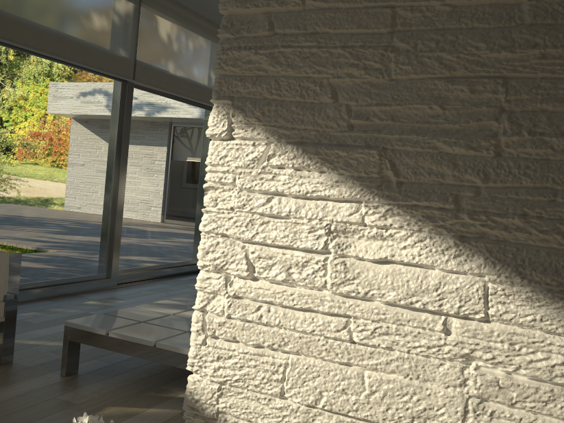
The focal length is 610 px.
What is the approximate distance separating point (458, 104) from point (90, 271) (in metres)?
5.34

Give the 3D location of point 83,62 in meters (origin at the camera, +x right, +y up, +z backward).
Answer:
(-1.77, 1.33, -5.35)

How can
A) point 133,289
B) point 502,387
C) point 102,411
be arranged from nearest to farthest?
point 502,387
point 102,411
point 133,289

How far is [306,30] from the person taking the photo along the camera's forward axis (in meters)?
1.06

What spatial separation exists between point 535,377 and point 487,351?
7cm

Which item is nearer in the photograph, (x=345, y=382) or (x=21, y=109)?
(x=345, y=382)

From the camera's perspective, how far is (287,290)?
108 centimetres

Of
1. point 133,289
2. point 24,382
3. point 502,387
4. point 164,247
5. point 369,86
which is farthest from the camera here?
point 164,247

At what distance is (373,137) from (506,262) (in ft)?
0.94

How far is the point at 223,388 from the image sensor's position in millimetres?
1127

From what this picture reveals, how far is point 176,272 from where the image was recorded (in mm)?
7230

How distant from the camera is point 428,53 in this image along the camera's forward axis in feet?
3.19

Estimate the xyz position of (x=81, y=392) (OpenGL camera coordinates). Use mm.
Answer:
(-1036, -932, -3128)

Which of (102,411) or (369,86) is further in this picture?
(102,411)

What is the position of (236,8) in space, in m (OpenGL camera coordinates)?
(-0.09, 0.38, -1.12)

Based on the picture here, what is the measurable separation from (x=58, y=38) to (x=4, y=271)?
2.51m

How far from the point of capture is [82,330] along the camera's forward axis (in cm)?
328

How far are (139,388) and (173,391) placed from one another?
7.3 inches

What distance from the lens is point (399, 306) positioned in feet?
3.29

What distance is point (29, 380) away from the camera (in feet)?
10.6

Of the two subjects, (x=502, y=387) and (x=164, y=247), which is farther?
(x=164, y=247)

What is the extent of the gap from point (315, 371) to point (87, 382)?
8.47ft

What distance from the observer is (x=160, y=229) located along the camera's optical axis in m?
6.92
